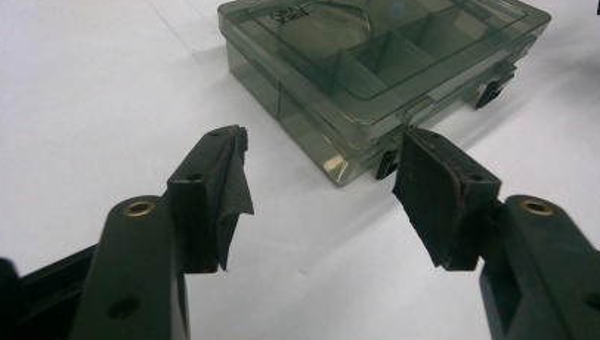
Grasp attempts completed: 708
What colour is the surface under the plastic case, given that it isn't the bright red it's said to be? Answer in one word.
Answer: White
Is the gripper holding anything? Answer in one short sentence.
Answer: No, the gripper is open and isn't holding anything.
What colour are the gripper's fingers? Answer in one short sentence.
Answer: The gripper's fingers are black.
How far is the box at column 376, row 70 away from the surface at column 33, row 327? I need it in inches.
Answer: around 8 inches
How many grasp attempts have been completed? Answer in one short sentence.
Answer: 708 grasp attempts have been completed.
